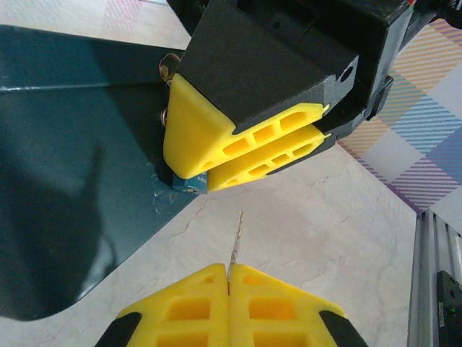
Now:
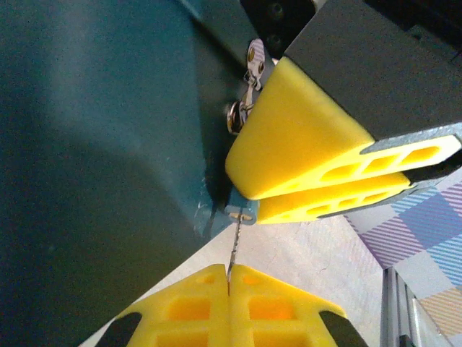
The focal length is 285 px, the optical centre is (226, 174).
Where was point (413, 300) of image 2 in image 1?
[456, 238]
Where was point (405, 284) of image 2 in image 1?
[445, 224]
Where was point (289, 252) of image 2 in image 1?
[302, 211]
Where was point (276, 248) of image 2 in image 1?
[288, 209]
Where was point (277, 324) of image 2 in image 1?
on the gripper
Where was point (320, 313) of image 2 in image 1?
on the gripper
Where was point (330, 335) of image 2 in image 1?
on the gripper
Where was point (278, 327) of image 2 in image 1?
on the gripper
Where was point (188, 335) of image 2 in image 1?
on the gripper
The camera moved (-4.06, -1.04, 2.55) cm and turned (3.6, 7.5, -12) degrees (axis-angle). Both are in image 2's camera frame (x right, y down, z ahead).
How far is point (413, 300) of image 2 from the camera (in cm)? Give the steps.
Match in image 1: (456, 238)
Lens distortion: small
With the camera's turn undone = (456, 238) rotated by (-3.6, -7.5, 12) degrees = (386, 291)
Disparity in x = 386 − 413 = -27 px
Pixels from centre = 386 − 226 = 160 px
Depth = (focal length × move right − pixels from centre × move ahead) ÷ disparity = (285 × (-4.06) − 160 × 2.55) ÷ (-27) = (-1157.1 − 408) ÷ (-27) = -1565.1 ÷ (-27) = 58.0 cm
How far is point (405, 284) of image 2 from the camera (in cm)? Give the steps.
Match in image 1: (445, 224)
Lens distortion: small
With the camera's turn undone = (445, 224) rotated by (-3.6, -7.5, 12) degrees = (379, 276)
Disparity in x = 379 − 405 = -26 px
Pixels from centre = 379 − 226 = 153 px
Depth = (focal length × move right − pixels from centre × move ahead) ÷ disparity = (285 × (-4.06) − 153 × 2.55) ÷ (-26) = (-1157.1 − 390.15) ÷ (-26) = -1547.25 ÷ (-26) = 59.5 cm
